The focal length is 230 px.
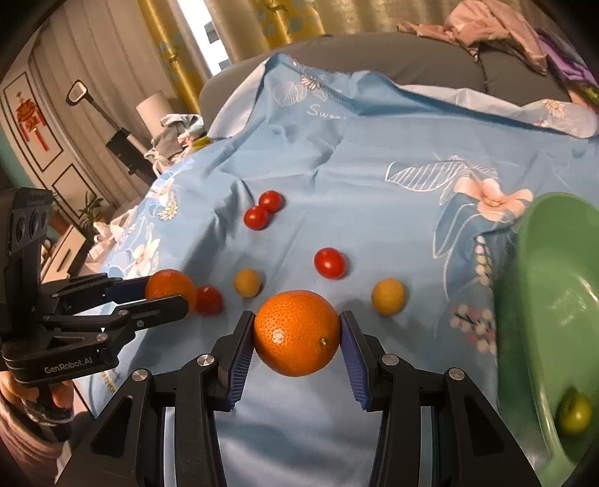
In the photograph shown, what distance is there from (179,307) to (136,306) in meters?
0.030

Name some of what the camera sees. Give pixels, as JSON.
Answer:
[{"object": "yellow patterned curtains", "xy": [167, 47]}, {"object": "green plastic bowl", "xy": [553, 318]}]

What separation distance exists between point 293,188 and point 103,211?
2.436 metres

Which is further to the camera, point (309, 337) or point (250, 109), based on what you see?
point (250, 109)

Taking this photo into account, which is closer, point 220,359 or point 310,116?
point 220,359

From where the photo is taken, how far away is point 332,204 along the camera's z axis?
0.841 ft

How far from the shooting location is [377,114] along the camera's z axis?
0.396 metres

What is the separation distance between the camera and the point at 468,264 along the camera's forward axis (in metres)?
0.141

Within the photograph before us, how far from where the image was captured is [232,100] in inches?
18.56

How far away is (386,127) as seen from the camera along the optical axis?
0.347m

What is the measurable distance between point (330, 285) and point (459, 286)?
0.355 feet

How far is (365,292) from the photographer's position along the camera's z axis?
0.183 meters

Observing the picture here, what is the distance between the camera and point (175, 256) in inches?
11.20

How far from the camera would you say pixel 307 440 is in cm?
11.8

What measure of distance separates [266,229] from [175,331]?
0.501 feet

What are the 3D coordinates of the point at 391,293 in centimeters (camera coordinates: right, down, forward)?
(6.7, 2.6, 15.4)

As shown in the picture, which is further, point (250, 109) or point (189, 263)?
point (250, 109)

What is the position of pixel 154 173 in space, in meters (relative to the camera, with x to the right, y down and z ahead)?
(-0.871, -0.505, 1.128)
